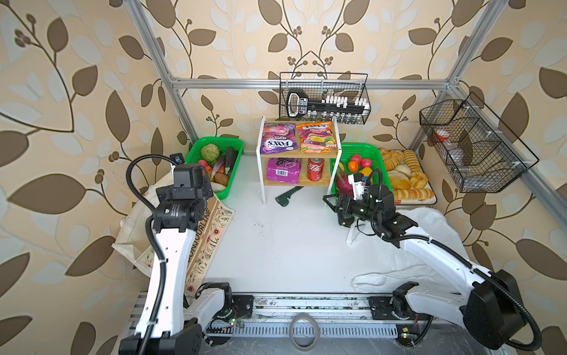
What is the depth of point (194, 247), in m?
0.775
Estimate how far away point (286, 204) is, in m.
1.013
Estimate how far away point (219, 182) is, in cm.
104.2
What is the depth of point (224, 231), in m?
0.929
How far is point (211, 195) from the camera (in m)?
0.659
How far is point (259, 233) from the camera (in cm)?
93.1
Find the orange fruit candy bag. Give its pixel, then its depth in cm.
(314, 139), 77.0 cm
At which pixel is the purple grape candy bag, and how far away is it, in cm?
(284, 170), 85.5 cm
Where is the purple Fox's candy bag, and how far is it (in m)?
(274, 139), 0.778 m
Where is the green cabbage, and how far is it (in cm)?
(210, 152), 112.2 cm
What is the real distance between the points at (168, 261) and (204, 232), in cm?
44.2
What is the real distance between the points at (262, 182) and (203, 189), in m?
0.290
